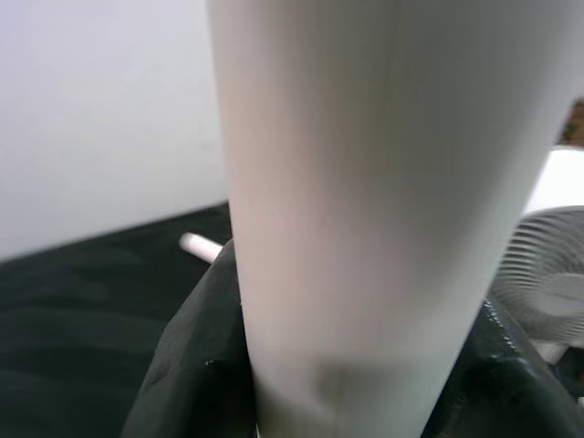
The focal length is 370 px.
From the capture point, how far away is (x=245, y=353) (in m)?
0.06

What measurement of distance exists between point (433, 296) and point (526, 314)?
507 mm

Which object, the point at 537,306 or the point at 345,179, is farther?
the point at 537,306

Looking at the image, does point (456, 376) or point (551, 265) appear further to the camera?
point (551, 265)

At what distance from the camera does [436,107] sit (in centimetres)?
4.8

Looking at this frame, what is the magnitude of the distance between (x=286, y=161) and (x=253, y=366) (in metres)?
0.04

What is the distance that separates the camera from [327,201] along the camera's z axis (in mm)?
58

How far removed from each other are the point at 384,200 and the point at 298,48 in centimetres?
2.4

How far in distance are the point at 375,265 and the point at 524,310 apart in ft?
1.68

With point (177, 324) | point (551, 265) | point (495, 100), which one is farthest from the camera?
point (551, 265)

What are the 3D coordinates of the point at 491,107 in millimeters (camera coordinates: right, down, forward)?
(25, -14, 48)

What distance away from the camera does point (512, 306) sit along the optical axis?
1.557 ft

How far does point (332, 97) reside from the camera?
49 millimetres

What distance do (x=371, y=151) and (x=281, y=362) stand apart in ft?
0.12

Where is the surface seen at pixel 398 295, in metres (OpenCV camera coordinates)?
(0.017, 0.013, 0.063)

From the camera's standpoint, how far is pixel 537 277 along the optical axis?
460mm

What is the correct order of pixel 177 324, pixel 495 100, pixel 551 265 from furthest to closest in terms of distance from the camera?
1. pixel 551 265
2. pixel 177 324
3. pixel 495 100

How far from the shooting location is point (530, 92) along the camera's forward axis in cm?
4.8

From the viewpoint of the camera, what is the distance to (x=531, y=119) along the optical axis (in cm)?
5.1

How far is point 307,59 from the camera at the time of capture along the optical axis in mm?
48

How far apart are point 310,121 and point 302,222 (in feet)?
0.06

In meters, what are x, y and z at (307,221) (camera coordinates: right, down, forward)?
(0.002, 0.001, 0.061)
